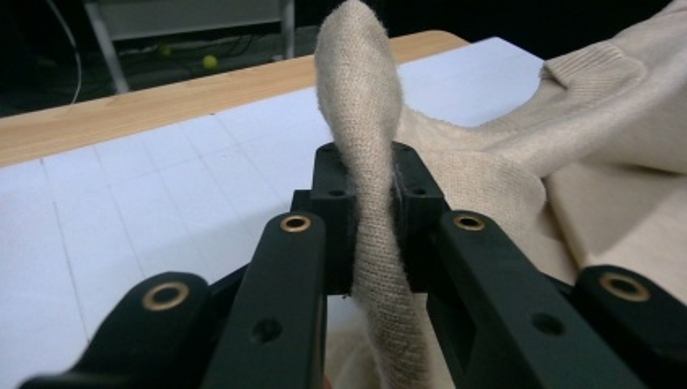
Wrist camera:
Query: Tell me the distance between the knit @ x=368, y=146 and pixel x=313, y=20.
Result: Roughly 228.7cm
Query: How far is pixel x=161, y=28 away from pixel x=57, y=70?
Result: Roughly 43.9cm
Query: Estimate the camera's range to pixel x=75, y=310.
Result: Roughly 17.2cm
Query: Pixel x=229, y=242 or the knit @ x=368, y=146, farther from camera?
Result: Pixel x=229, y=242
